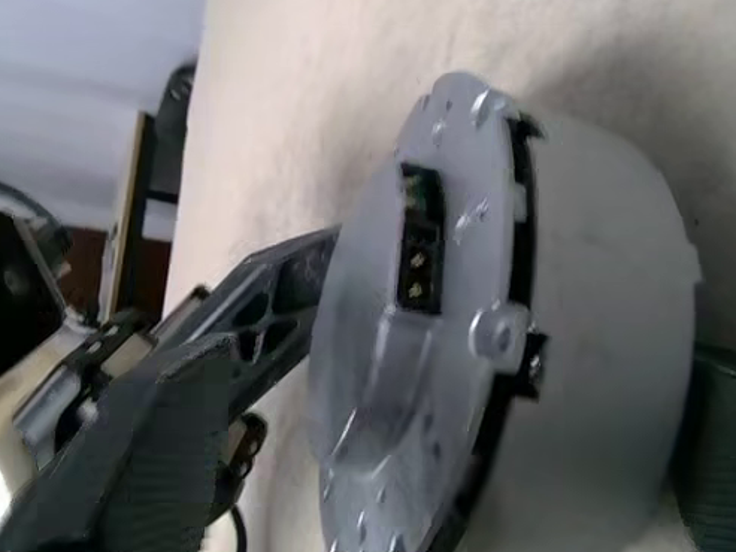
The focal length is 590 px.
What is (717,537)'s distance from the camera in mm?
75

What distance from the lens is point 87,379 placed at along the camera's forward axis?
0.15 m

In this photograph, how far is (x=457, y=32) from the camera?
16.8 cm

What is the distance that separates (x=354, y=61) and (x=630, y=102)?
0.14 m

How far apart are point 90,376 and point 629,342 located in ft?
0.42

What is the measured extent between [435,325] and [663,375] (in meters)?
0.03

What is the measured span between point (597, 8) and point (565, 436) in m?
0.09

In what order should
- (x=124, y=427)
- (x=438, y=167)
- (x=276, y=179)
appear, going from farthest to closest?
(x=276, y=179), (x=438, y=167), (x=124, y=427)

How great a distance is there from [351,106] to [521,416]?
0.589ft

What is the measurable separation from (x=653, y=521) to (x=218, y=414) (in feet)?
0.23

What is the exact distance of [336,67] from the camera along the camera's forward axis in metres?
0.25

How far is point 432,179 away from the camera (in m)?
0.10

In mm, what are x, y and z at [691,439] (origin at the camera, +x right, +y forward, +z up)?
(42, 76, -21)

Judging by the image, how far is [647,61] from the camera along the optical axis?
107 mm

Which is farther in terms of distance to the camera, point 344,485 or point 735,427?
point 344,485

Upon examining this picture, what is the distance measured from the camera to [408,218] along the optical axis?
0.09 m

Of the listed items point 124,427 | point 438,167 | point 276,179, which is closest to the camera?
point 124,427

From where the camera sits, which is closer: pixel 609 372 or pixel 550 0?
pixel 609 372

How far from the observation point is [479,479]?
0.07 metres

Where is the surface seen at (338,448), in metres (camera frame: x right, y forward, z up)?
(-0.005, 0.103, -0.030)

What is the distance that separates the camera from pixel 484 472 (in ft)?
0.24

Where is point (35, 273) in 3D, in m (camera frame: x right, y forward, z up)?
(-0.091, 0.159, 0.001)
